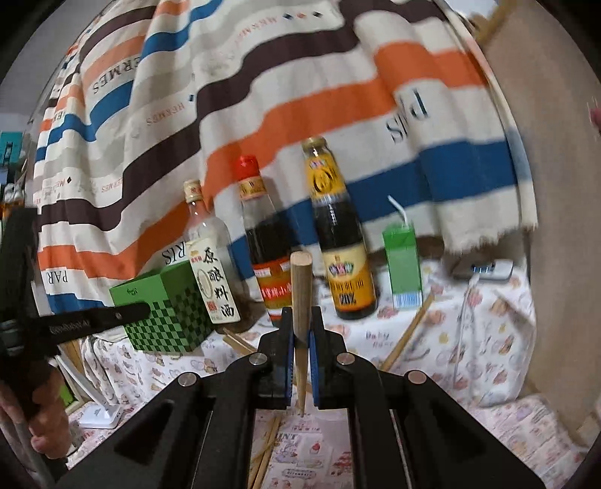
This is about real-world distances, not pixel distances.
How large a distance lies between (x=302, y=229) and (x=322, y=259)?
5.4 centimetres

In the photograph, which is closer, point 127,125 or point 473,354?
point 473,354

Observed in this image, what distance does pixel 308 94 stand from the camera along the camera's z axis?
27.1 centimetres

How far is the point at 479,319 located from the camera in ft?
0.76

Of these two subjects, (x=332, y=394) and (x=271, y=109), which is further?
(x=271, y=109)

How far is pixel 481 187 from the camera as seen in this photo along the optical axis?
0.18 meters

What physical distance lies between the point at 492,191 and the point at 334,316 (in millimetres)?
274

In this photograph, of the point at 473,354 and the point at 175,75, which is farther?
the point at 175,75

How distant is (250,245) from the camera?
323mm

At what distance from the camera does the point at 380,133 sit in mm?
287

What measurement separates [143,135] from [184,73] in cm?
16.6

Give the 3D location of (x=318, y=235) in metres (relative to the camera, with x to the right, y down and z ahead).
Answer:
(0.023, -0.024, 0.298)

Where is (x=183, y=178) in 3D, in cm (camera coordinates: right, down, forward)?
(-22.5, -14.5, 38.7)

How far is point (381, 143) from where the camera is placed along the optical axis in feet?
0.95

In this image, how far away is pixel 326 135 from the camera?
0.29 m

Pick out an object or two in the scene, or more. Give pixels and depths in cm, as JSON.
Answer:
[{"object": "small green carton", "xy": [404, 263], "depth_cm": 26.6}, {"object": "green checkered box", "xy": [169, 312], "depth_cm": 30.0}]

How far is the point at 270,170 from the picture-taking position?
0.35 m

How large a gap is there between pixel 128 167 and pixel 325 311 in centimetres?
43.6
